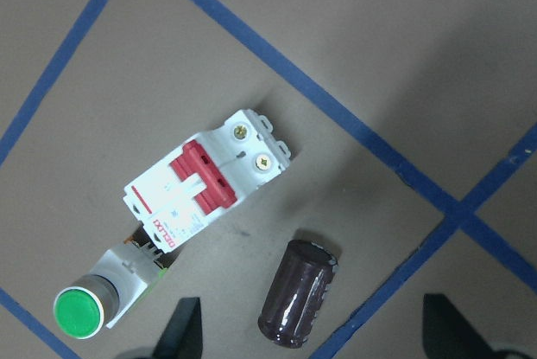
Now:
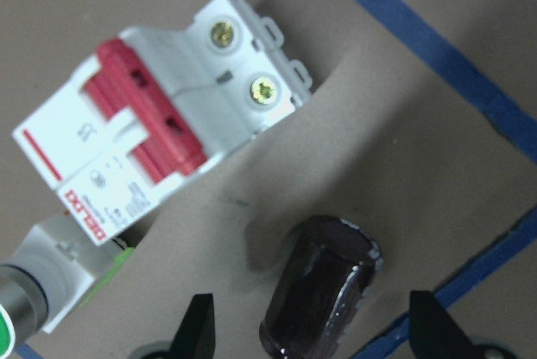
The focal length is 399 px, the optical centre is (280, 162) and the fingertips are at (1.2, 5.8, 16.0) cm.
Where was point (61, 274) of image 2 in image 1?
[125, 282]
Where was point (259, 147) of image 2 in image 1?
[258, 196]
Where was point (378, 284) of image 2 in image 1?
[337, 287]
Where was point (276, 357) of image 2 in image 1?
[271, 336]
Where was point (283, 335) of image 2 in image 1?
[276, 319]
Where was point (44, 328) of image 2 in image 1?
[108, 323]
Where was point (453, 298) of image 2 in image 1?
[388, 295]
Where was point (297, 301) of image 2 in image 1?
[284, 294]
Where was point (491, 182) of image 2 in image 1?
[404, 215]
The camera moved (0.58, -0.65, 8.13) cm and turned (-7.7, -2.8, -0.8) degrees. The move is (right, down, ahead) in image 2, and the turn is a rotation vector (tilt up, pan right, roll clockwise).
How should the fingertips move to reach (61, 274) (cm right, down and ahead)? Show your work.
Same point in image 1: (125, 282)
Lens distortion: small
Without the rotation = (125, 282) rotated by (7.7, 2.8, 0.8) degrees = (150, 222)
Disparity in x = 150 - 61 = 89 px
Pixels from centre = 150 - 280 = -130 px
Depth = (focal length * move right - pixels from centre * move ahead) / disparity = (399 * 0.58 - (-130) * 8.13) / 89 = (231.42 - (-1056.9)) / 89 = 1288.32 / 89 = 14.5 cm
Right of the camera = (x - centre x) * depth / focal length = (61 - 280) * 14.5 / 399 = -8.0 cm
Down from the camera = (y - centre y) * depth / focal length = (274 - 162) * 14.5 / 399 = 4.1 cm
Offset = (right, down, depth) - fingertips = (-8.0, 4.1, 14.5) - (1.2, 5.8, 16.0) = (-9.2, -1.7, -1.5) cm
Between the fingers? no
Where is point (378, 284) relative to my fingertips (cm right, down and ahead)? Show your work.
Same point in image 1: (337, 287)
Lens distortion: small
Without the rotation = (337, 287) rotated by (7.7, 2.8, 0.8) degrees = (354, 232)
Disparity in y = 232 - 284 = -52 px
Pixels from centre = 232 - 162 = 70 px
Depth = (focal length * move down - pixels from centre * move ahead) / disparity = (399 * (-0.65) - 70 * 8.13) / (-52) = (-259.35 - 569.1) / (-52) = -828.45 / (-52) = 15.9 cm
Right of the camera = (x - centre x) * depth / focal length = (378 - 280) * 15.9 / 399 = 3.9 cm
Down from the camera = (y - centre y) * depth / focal length = (284 - 162) * 15.9 / 399 = 4.9 cm
Offset = (right, down, depth) - fingertips = (3.9, 4.9, 15.9) - (1.2, 5.8, 16.0) = (2.7, -0.9, -0.1) cm
Between the fingers? maybe
